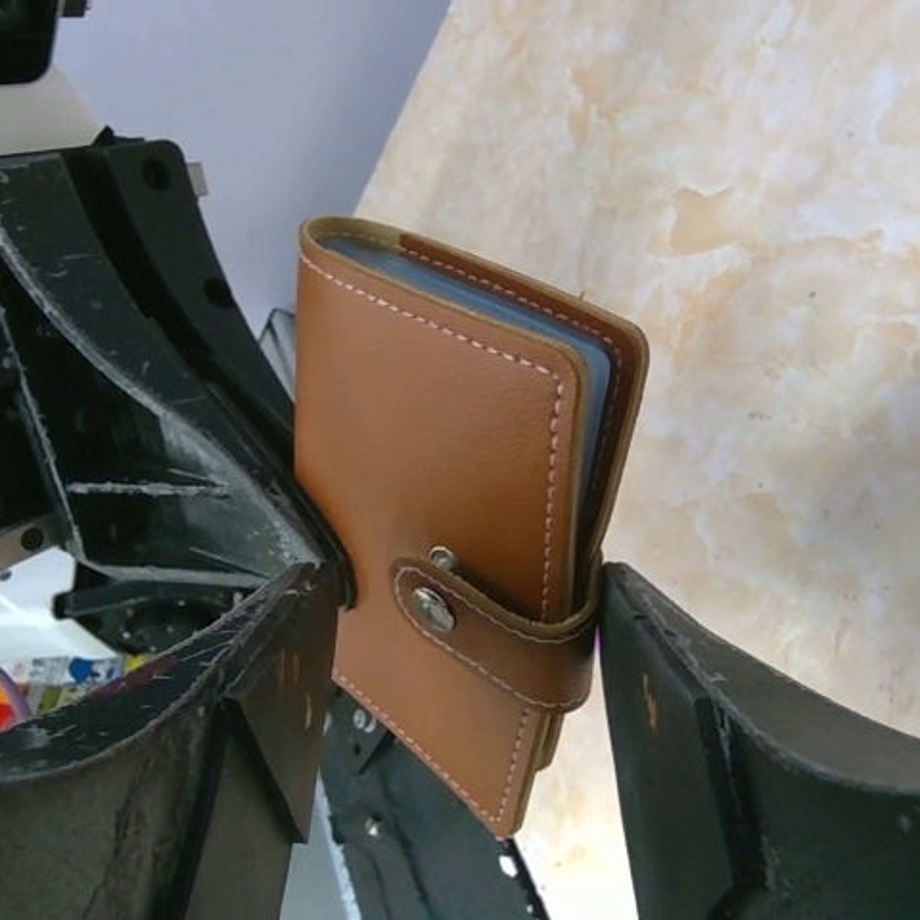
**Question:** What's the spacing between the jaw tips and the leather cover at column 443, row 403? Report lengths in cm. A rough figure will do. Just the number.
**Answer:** 3

